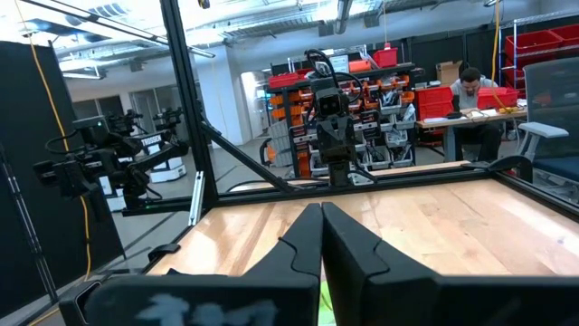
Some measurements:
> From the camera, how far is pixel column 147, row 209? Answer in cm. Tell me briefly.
The depth of pixel column 147, row 209 is 88.4 centimetres.
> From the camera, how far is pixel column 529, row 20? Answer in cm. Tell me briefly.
The depth of pixel column 529, row 20 is 409.9 centimetres.
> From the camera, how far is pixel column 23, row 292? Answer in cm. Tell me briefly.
The depth of pixel column 23, row 292 is 187.6 centimetres.
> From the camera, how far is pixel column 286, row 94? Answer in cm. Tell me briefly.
The depth of pixel column 286, row 94 is 286.2 centimetres.
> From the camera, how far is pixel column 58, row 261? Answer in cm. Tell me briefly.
The depth of pixel column 58, row 261 is 205.9 centimetres.
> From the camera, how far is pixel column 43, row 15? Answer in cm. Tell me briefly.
The depth of pixel column 43, row 15 is 387.1 centimetres.
